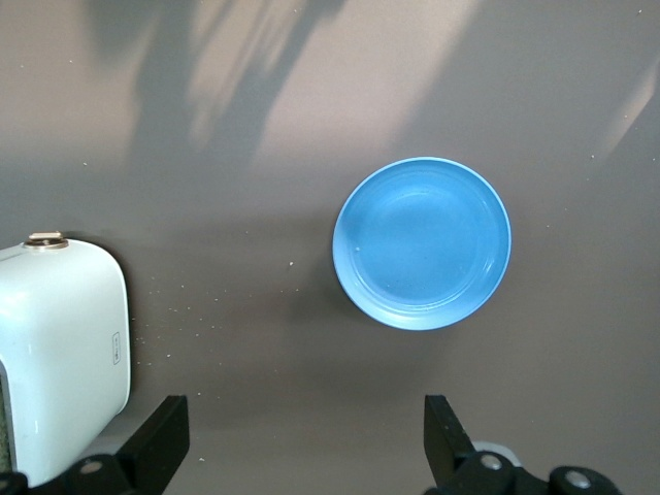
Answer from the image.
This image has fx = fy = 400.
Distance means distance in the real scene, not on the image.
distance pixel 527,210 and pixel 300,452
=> 0.424 m
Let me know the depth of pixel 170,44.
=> 0.419 m
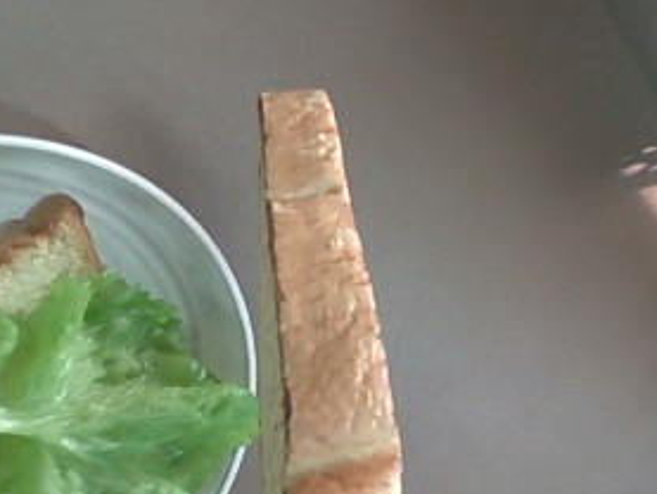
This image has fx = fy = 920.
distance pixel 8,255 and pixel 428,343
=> 0.211 m
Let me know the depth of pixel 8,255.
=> 0.301 m
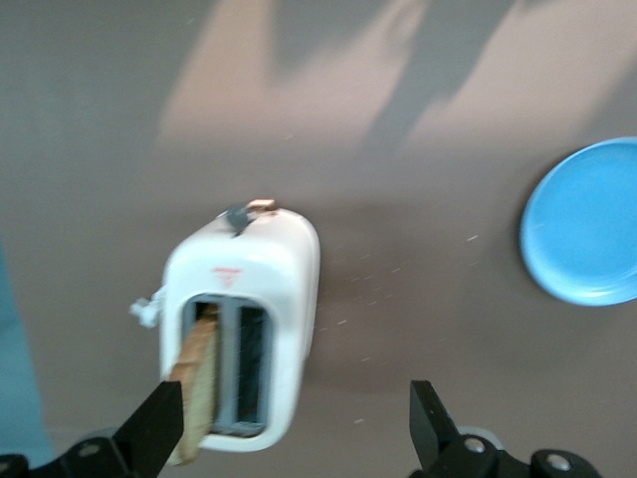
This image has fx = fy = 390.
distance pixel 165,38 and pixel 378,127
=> 0.265 m
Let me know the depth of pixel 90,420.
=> 0.570 m
